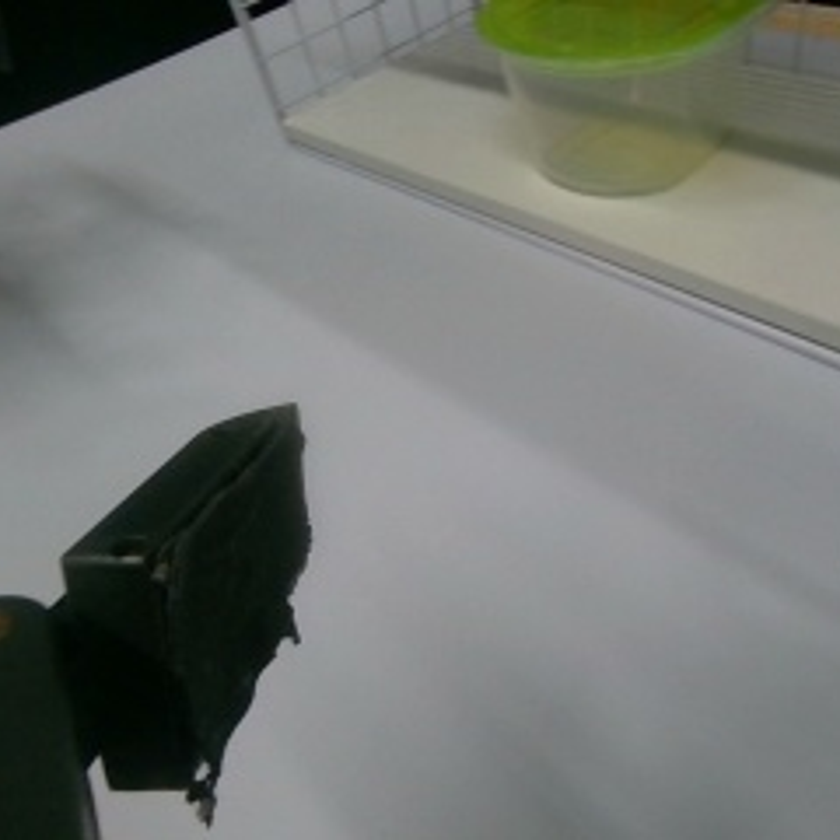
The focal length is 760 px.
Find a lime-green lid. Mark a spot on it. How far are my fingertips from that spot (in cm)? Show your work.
Where the fingertips would meet: at (569, 463), depth ≈ 11.2 cm
Lime-green lid: at (589, 36), depth ≈ 26.4 cm
Ahead = object depth − fingertip depth = 26.4 − 11.2 = 15.2 cm
Right of the fingertips ≈ 1.9 cm
Down from the fingertips ≈ -14.0 cm
Total distance = √(ahead² + right² + down²) = √(15.2² + 1.9² + (-14.0)²) = 20.8 cm
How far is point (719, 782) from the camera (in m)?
0.16
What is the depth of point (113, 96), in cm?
51.0
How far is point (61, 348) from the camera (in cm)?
31.1
